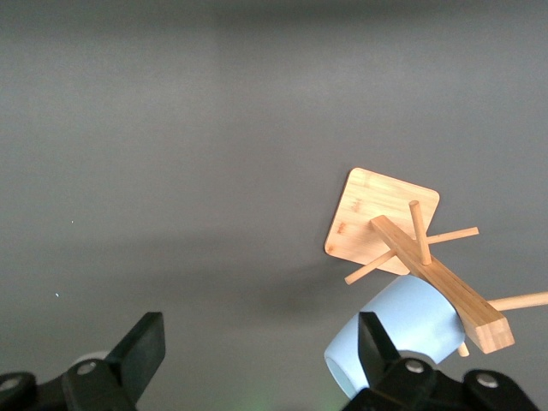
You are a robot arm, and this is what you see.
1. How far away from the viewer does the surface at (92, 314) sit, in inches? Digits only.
25.0
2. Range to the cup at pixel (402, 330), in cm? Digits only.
27.7
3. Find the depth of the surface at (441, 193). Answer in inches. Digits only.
22.7
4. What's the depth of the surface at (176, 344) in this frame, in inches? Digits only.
25.4
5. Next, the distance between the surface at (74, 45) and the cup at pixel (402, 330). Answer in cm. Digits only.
62.5
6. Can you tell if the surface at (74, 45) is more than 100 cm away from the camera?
no
